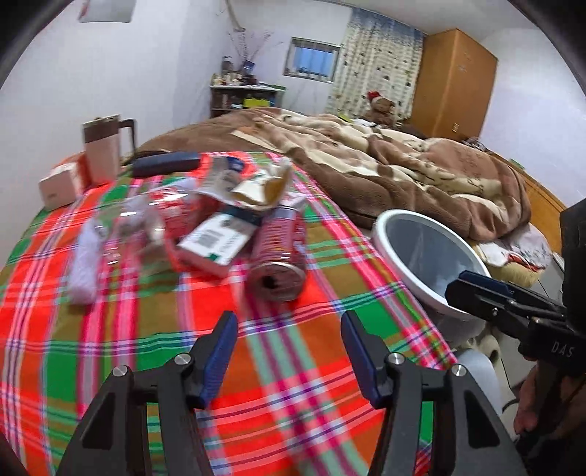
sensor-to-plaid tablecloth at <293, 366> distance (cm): 16
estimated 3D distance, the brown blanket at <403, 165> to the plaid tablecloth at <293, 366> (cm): 103
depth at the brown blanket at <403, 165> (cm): 89
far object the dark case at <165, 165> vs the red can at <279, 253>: dark case
